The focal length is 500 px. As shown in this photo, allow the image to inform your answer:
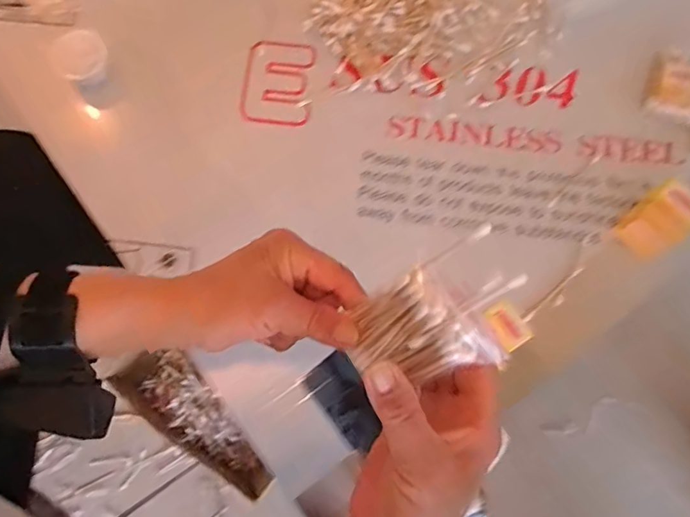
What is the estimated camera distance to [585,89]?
519 mm

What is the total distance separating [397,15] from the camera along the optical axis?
505 millimetres

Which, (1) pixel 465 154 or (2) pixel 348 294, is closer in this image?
(2) pixel 348 294

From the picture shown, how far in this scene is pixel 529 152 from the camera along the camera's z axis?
0.502 meters

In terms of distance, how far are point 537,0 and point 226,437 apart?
0.732 metres

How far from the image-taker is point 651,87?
51.3cm

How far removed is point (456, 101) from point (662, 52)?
20.2cm

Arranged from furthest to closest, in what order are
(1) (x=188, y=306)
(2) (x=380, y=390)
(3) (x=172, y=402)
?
(3) (x=172, y=402)
(1) (x=188, y=306)
(2) (x=380, y=390)

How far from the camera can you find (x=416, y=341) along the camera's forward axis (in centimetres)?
27.2

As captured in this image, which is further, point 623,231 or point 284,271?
point 623,231

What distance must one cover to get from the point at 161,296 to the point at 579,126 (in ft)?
1.409

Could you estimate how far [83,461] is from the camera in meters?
0.819

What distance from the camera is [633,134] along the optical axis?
51.1cm

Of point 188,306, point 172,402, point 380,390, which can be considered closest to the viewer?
point 380,390

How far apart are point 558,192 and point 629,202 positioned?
0.214ft

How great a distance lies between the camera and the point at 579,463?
3.773 feet

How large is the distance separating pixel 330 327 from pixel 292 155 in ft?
0.921

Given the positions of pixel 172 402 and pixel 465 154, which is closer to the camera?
pixel 465 154

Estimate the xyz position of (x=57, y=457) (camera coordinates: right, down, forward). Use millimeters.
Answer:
(-490, 340, 816)

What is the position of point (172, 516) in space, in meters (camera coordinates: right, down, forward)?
(-0.280, 0.417, 0.791)

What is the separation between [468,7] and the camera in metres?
0.523

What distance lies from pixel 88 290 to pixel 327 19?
0.366m

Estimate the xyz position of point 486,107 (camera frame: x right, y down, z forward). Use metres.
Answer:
(0.138, -0.148, 0.509)
